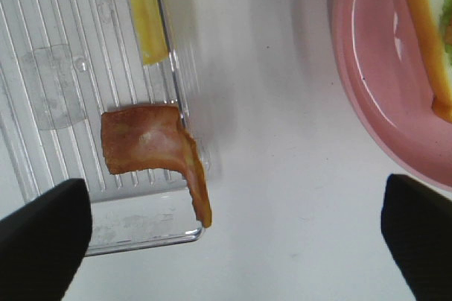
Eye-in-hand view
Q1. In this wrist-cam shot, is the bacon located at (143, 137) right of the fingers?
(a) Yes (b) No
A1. (b)

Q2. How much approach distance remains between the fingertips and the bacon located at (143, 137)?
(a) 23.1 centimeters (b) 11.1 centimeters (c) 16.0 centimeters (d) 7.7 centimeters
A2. (b)

